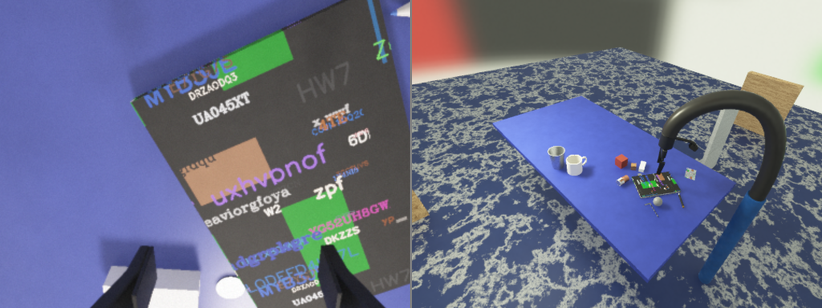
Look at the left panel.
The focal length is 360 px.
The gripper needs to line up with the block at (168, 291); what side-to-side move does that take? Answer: Left 5.2 cm
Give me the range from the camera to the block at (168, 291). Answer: About 26.7 cm
